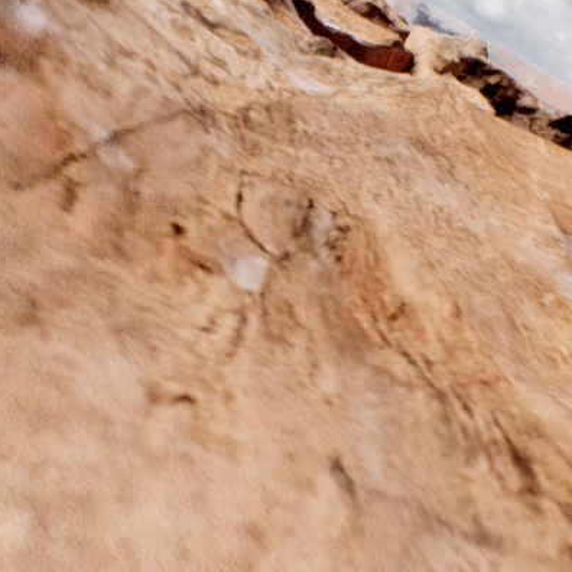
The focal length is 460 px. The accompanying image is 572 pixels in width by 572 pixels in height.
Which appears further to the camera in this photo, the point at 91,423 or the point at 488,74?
the point at 488,74

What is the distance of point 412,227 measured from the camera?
7.44 meters

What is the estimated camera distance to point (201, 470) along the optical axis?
2.70 m

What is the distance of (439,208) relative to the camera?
8266 mm

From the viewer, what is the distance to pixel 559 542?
4.46 m

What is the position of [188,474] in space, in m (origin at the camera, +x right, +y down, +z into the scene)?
(-0.53, 1.00, 2.62)

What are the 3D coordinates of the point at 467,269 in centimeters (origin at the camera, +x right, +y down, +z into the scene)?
(283, -31, 736)

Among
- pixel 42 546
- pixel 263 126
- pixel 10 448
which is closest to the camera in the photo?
pixel 42 546

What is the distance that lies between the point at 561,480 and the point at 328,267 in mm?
3276

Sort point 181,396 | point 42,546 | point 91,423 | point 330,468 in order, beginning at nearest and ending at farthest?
point 42,546 → point 91,423 → point 181,396 → point 330,468

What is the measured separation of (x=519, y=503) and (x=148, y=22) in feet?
25.8

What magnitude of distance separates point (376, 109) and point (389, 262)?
4555 millimetres

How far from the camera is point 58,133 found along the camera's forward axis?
401 centimetres

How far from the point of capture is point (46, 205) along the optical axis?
355 centimetres

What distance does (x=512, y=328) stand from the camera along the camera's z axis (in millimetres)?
6817

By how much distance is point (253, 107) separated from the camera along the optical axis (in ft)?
24.4

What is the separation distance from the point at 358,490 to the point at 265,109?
240 inches

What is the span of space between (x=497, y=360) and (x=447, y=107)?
7.07m

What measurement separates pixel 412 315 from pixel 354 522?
10.7 ft

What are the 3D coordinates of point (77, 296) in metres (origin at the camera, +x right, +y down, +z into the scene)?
(-1.40, 0.06, 3.07)

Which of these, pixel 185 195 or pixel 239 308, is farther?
pixel 185 195

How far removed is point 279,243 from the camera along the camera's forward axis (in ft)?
18.9
